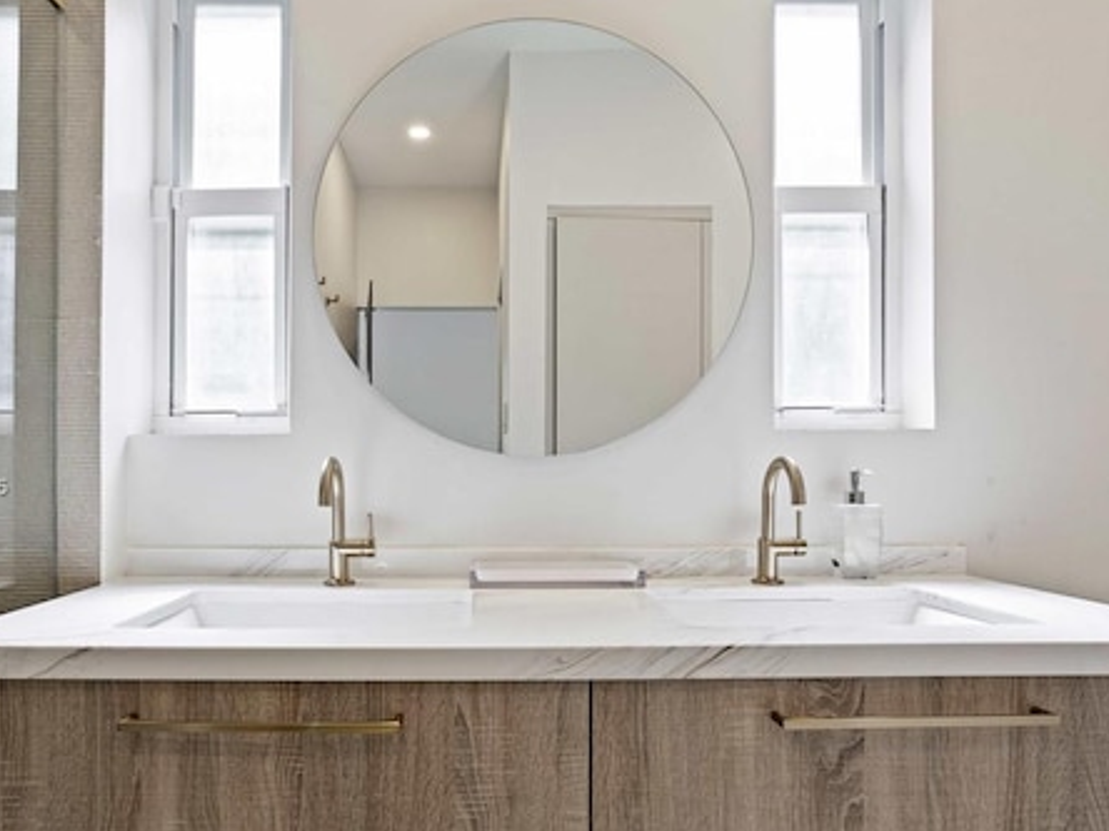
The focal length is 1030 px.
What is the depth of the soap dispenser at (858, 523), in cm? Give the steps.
Edges: (862, 469), (856, 578)
Actual size ≈ 18.2 cm
Apparent size = √((862 - 856)² + (578 - 469)²) = 109 px
Distance from the camera = focal length · actual size / apparent size = 1030 · 18.2 / 109 = 172.0 cm
